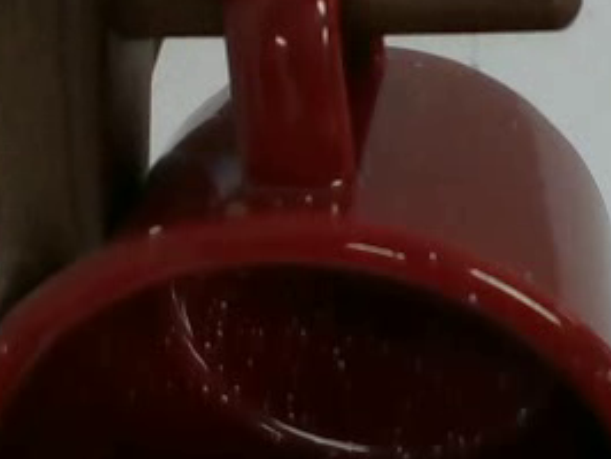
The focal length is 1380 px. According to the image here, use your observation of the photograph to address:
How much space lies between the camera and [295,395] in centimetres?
23.6

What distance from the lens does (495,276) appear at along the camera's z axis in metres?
0.147

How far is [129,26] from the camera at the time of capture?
17.7 centimetres

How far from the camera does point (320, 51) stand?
15.4cm

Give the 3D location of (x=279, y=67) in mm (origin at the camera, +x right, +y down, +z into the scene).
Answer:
(-3, -18, 154)

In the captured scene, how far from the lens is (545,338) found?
5.87 inches

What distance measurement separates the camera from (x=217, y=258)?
0.488ft

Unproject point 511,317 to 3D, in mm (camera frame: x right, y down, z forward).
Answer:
(22, 10, 149)

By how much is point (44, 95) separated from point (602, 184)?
14.00 inches

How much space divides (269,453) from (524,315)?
9.5 cm

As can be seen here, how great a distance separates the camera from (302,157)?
157 mm

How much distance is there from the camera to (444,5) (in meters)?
0.163

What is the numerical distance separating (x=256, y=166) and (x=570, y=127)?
378mm

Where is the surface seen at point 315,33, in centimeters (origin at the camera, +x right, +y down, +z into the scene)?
(0.1, -2.1, 15.3)

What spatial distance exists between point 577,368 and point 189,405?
0.310ft

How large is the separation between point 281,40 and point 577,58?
0.399m

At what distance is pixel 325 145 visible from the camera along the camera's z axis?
0.515 ft
